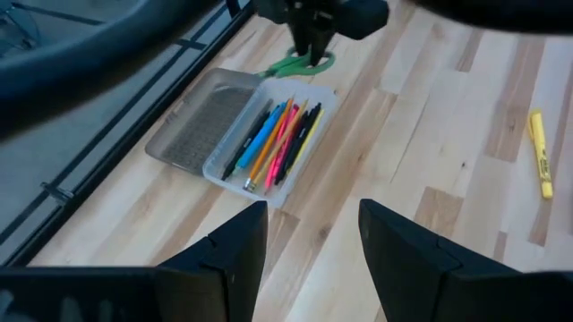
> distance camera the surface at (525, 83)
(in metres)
0.440
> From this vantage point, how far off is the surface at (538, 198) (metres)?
0.349
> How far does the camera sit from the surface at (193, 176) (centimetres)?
47.7
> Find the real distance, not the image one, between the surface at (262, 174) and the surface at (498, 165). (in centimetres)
32.4
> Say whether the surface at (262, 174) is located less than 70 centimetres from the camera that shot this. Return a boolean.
true
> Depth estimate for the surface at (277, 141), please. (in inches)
18.4
